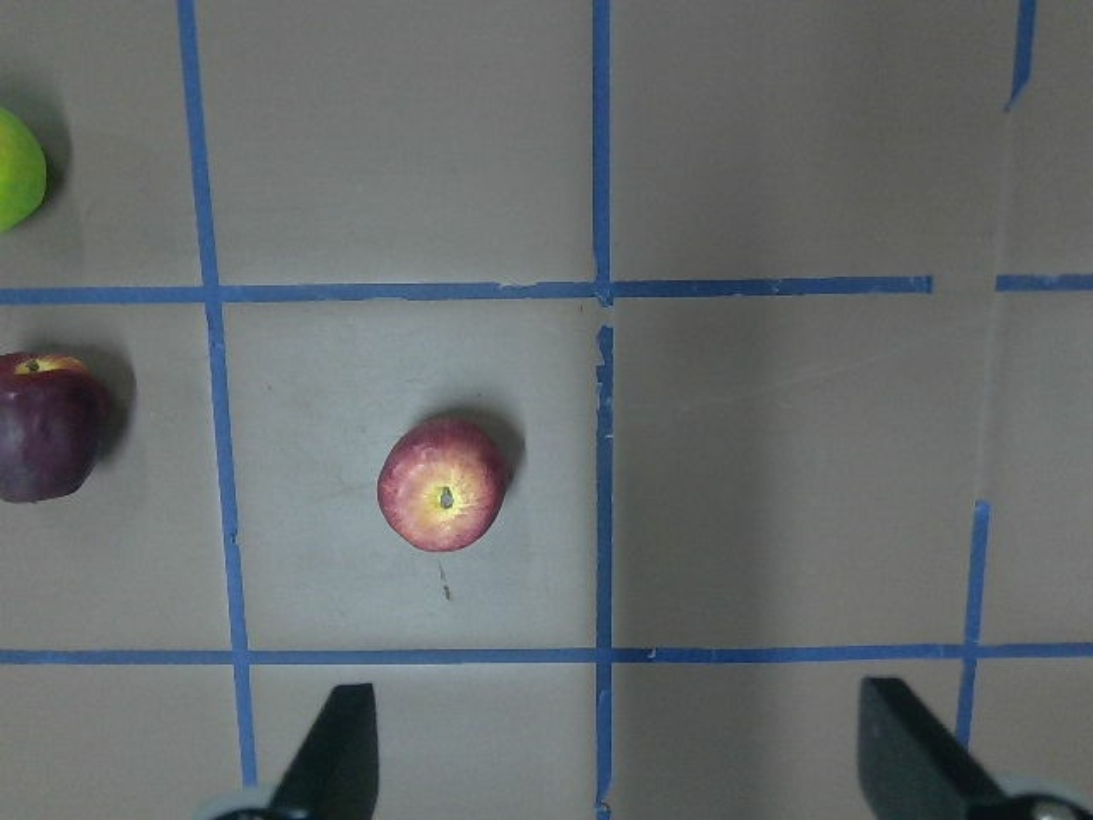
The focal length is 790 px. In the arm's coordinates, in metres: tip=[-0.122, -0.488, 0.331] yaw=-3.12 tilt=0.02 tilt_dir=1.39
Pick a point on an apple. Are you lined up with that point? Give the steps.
Apple: pixel (441, 486)
Spot straight below the gripper: (576, 434)
Error right in the picture ≈ -0.076 m
Error up in the picture ≈ -0.017 m
Picture right, in the arm's axes = (cos(yaw), sin(yaw)) = (cos(-3.12), sin(-3.12)) = (-1.000, -0.022)
Picture up, in the arm's axes = (-sin(yaw), cos(yaw)) = (0.022, -1.000)
Move = error right × picture right + error up × picture up = -0.076 × (-1.000, -0.022) + (-0.017) × (0.022, -1.000) = (0.076, 0.019) m
New position = tip + move = (-0.122, -0.488) + (0.076, 0.019) = (-0.046, -0.469) m
Length of the move = √(0.076² + 0.019²) = 0.078 m
Lined up (within 0.02 m)? 0.078 ≥ 0.02, so no
